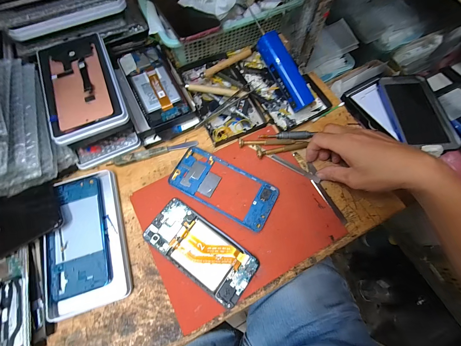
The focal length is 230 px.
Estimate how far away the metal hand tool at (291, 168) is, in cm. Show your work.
Edge pixels: (269, 155), (320, 182)
True span across the view ≈ 8.9 cm
Span in the image = √((320 − 269)² + (182 − 155)²) = 58 px
Distance = focal length × true span ÷ span in the image = 230 × 8.9 ÷ 58 = 35.3 cm
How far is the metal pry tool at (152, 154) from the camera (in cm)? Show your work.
Edge pixels: (106, 165), (197, 141)
True span across the view ≈ 15.1 cm
Span in the image = √((197 − 106)² + (165 − 141)²) = 94 px
Distance = focal length × true span ÷ span in the image = 230 × 15.1 ÷ 94 = 36.9 cm
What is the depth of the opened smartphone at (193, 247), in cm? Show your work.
Edge pixels: (156, 215), (246, 287)
True span across the view ≈ 15.6 cm
Span in the image = √((246 − 156)² + (287 − 215)²) = 115 px
Distance = focal length × true span ÷ span in the image = 230 × 15.6 ÷ 115 = 31.2 cm
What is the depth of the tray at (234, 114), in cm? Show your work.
Edge pixels: (194, 101), (264, 66)
True span across the view ≈ 13.9 cm
Span in the image = √((264 − 194)² + (101 − 66)²) = 78 px
Distance = focal length × true span ÷ span in the image = 230 × 13.9 ÷ 78 = 41.0 cm
